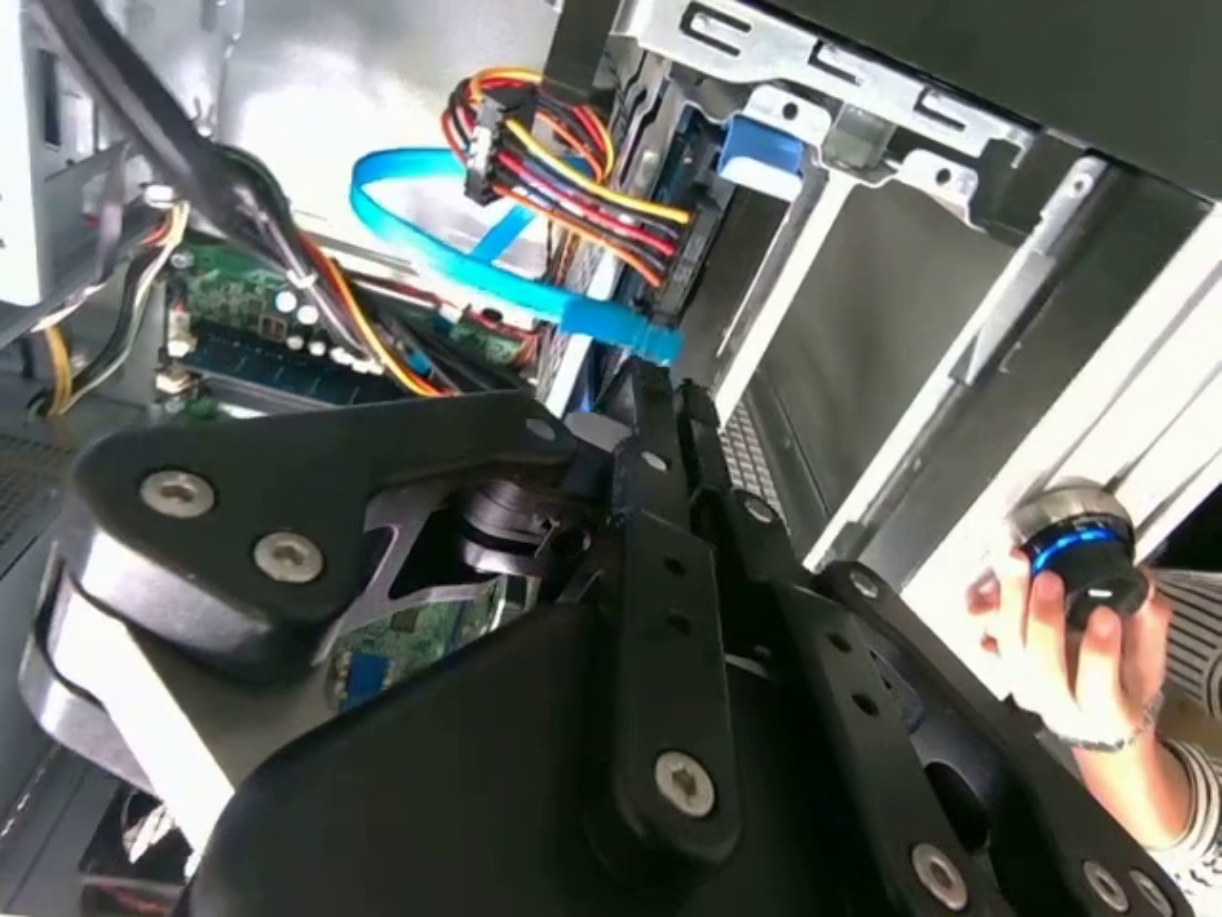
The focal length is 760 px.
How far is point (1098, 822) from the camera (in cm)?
8.6
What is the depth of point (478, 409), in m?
0.109
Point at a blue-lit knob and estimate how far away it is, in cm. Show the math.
Pixel: (1075, 530)
Opposite edges: (1050, 489), (1115, 610)
Size in the image = sqrt((1115 - 1050)^2 + (610 - 489)^2) = 137 px
Real size: about 6.9 cm
Depth = focal length * real size / size in the image = 760 * 6.9 / 137 = 38.3 cm
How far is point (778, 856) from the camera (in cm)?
6.8
